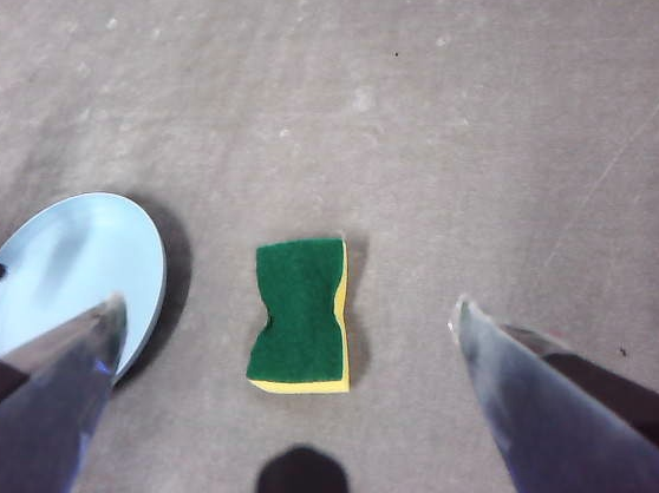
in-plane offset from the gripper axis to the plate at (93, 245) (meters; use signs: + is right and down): -0.18, 0.13
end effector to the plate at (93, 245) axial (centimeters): 32
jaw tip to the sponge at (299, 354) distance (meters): 0.22
